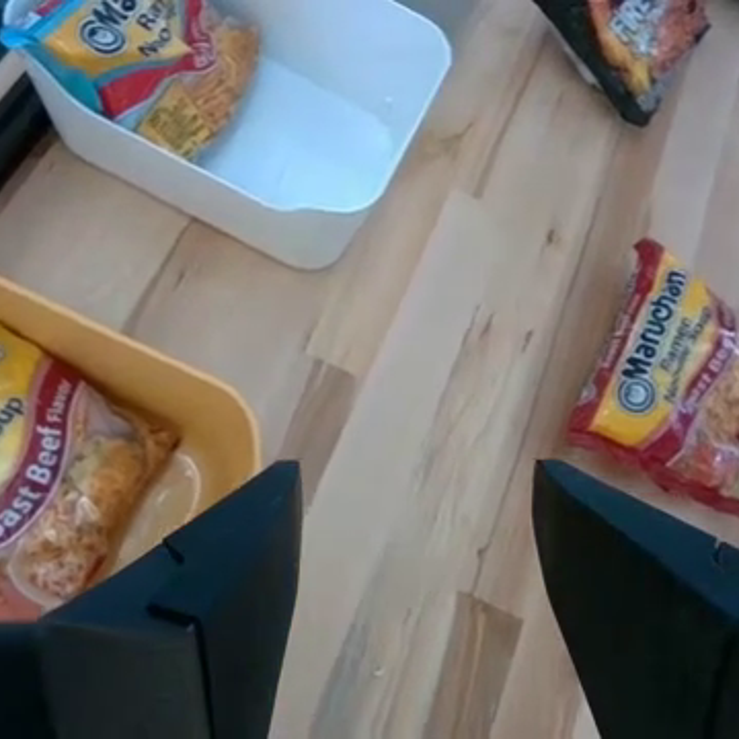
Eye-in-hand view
(1) whats the distance to the packet at pixel (674, 391) from the gripper fingers
(in centimeters) No need to be exact. Digits only.
Solution: 33
